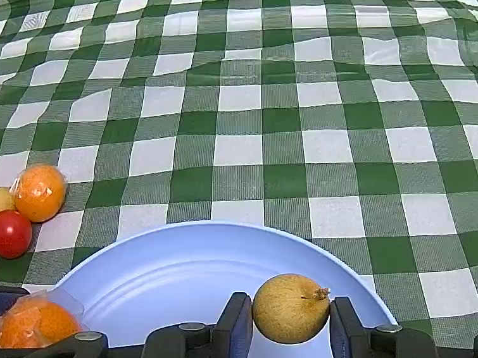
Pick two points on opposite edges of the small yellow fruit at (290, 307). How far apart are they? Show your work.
Actual size ≈ 2.2 cm
Endpoints: (290, 274), (290, 343)
Size in pixels = 343 - 274 = 69 px
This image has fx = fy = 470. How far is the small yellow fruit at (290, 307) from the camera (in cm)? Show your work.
Depth = focal length · actual size / size in pixels = 470 · 2.2 / 69 = 15.0 cm
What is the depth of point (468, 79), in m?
0.383
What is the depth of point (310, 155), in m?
0.324
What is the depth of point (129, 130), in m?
0.342
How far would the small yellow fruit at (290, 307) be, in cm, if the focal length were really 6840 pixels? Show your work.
Depth = focal length · actual size / size in pixels = 6840 · 2.2 / 69 = 218.1 cm
